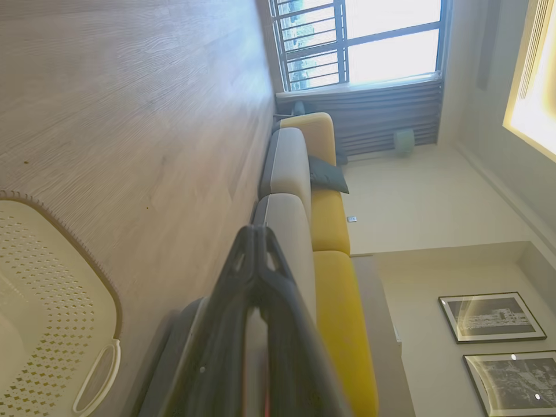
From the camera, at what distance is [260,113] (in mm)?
2666

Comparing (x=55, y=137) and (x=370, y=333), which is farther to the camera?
(x=370, y=333)

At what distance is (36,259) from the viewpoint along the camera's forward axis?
394 mm

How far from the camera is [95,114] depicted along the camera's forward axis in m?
0.641

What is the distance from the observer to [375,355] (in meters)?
2.113

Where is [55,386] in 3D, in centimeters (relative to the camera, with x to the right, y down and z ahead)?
(-32.5, 26.1, 39.1)

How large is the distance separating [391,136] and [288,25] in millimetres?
2119

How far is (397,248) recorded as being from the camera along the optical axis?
286.9 centimetres

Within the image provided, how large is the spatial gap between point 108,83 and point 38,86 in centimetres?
21.4

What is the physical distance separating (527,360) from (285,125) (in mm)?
3070

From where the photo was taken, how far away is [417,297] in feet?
9.712

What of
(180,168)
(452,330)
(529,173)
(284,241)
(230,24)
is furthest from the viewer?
(529,173)

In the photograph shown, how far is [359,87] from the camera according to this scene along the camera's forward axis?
3.855 meters

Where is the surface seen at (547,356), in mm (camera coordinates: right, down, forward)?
(2253, 1241, 2388)

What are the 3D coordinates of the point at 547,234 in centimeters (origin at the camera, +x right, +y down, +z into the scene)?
(267.5, 26.3, 285.3)

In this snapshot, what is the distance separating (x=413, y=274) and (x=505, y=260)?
94.3 centimetres

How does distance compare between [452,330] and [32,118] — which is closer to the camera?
[32,118]

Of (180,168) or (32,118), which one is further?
(180,168)

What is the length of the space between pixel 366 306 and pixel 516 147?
8.655ft

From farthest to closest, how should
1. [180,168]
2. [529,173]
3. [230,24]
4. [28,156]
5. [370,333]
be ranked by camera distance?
[529,173] → [370,333] → [230,24] → [180,168] → [28,156]

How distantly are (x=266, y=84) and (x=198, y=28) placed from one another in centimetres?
194.5

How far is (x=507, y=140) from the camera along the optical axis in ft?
11.080

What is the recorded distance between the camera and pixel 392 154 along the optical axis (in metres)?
4.318
